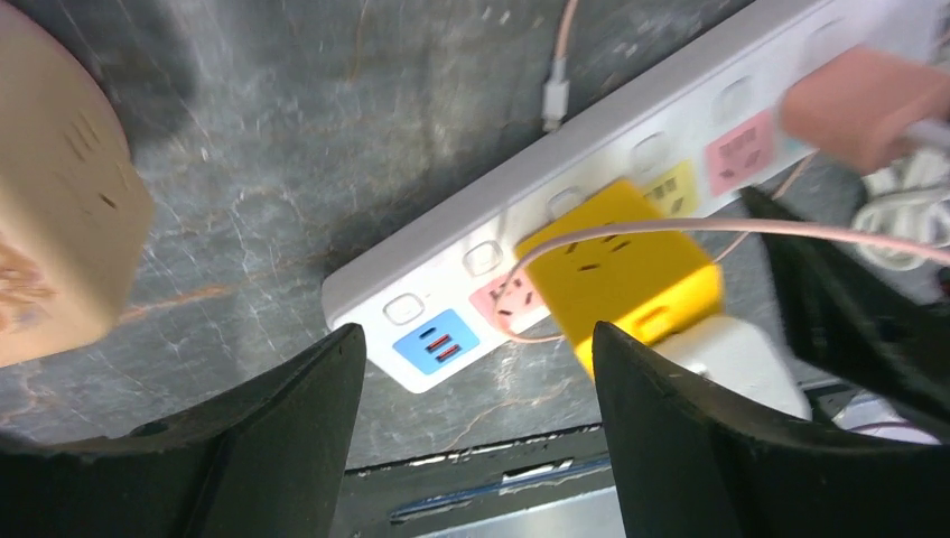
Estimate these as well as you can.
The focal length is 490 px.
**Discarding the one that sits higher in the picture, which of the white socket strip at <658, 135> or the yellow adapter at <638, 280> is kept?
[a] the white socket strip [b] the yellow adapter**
[b]

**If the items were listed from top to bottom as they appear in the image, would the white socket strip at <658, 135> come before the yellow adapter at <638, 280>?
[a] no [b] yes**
[b]

